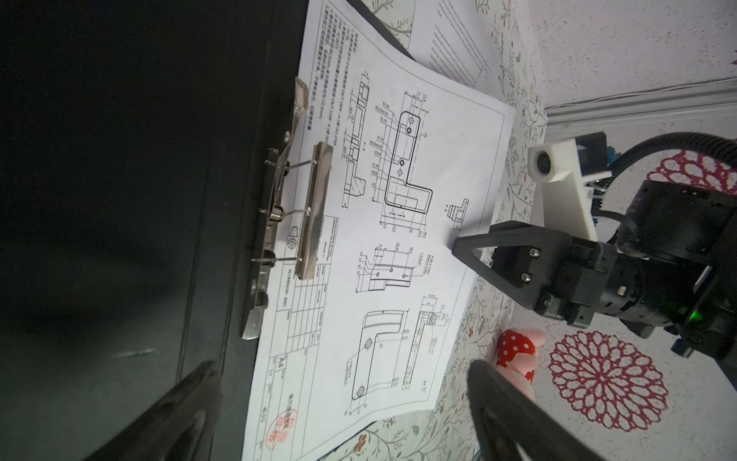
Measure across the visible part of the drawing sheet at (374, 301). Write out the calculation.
Actual size: about 30.0 cm
Edges: (355, 433), (411, 60)
Apparent size = sqrt((411 - 355)^2 + (433 - 60)^2) = 377 px
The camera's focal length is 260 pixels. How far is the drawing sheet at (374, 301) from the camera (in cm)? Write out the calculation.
Distance from the camera = focal length * actual size / apparent size = 260 * 30.0 / 377 = 20.7 cm
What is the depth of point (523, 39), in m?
0.41
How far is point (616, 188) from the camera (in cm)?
54.5
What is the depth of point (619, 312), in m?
0.22
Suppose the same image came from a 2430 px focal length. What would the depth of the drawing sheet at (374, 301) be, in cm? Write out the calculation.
Distance from the camera = focal length * actual size / apparent size = 2430 * 30.0 / 377 = 193.4 cm
